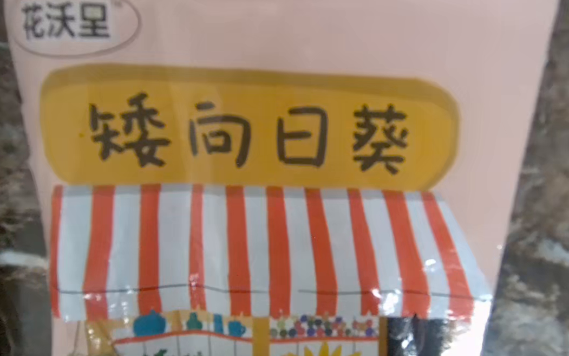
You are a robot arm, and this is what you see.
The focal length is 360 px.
camera to the spot at pixel [28, 64] distance pls 8.0cm
camera to the spot at pixel [77, 130] distance pls 8.0cm
camera to the spot at pixel [285, 209] distance pls 8.1cm
camera to the spot at pixel [561, 270] distance pls 8.6cm
